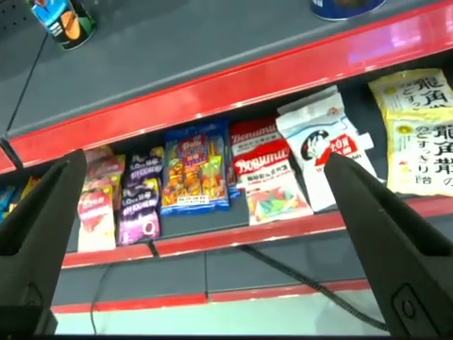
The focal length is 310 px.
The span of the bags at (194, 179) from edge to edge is 15.1 cm.
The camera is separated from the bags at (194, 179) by 72.3 cm.
